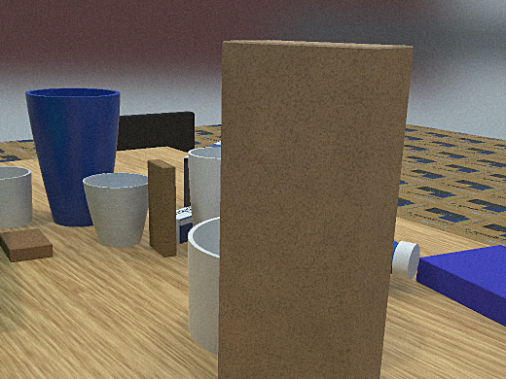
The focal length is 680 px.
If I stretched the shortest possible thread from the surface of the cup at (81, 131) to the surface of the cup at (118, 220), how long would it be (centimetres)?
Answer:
about 2 centimeters
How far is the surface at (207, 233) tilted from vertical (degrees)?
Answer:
about 0°
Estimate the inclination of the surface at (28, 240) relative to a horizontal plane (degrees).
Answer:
about 0°
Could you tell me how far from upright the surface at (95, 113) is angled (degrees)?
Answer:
about 4°
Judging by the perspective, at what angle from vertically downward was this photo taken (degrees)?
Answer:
about 77°
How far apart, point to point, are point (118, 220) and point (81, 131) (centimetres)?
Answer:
about 10 centimeters
